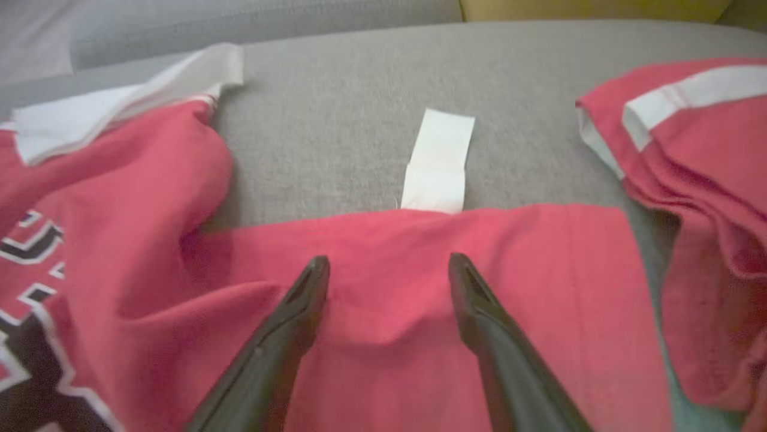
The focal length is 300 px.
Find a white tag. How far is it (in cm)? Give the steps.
Location: (438, 162)
Edge pixels: (410, 157), (464, 165)
Apparent size = sqrt((464 - 410)^2 + (165 - 157)^2) = 55 px
True size ≈ 2.6 cm
Distance = focal length * true size / apparent size = 300 * 2.6 / 55 = 14.2 cm
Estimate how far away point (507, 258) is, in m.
0.109
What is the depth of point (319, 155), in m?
0.151
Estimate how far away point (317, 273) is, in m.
0.096
